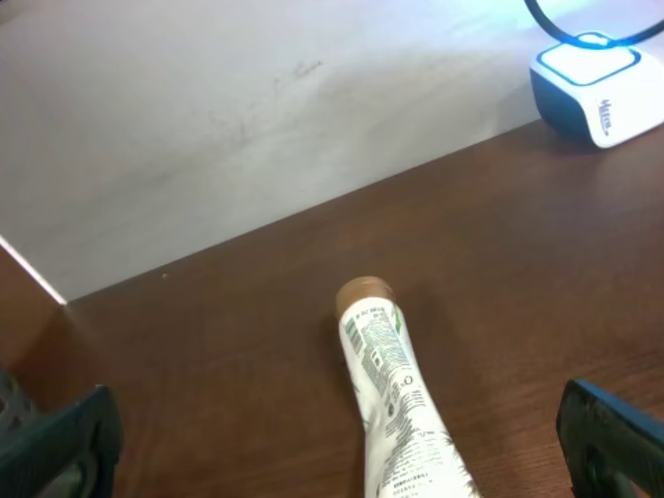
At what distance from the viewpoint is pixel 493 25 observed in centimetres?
51.8

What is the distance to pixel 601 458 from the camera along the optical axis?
3.21 inches

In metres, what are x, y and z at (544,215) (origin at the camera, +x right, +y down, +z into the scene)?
(0.193, -0.031, 0.403)

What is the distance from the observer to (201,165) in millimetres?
613

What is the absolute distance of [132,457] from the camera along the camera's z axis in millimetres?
367

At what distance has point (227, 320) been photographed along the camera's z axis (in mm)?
484

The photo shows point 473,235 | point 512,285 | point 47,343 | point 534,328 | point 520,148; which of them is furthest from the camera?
point 47,343

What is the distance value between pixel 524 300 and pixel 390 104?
0.332 m

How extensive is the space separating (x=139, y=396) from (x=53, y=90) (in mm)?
400

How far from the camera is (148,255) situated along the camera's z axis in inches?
27.15

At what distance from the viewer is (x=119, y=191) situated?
2.087 feet

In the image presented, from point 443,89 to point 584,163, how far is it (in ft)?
0.647

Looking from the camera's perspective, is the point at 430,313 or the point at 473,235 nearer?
the point at 430,313

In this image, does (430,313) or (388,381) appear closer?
(388,381)

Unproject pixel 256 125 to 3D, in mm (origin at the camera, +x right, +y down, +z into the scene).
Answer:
(-97, -160, 583)

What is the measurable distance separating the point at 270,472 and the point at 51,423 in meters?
0.251

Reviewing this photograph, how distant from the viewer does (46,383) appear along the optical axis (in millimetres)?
536

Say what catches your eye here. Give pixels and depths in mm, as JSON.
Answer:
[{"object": "scanner", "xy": [601, 94], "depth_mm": 424}, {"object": "white tube", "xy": [389, 388], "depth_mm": 264}]
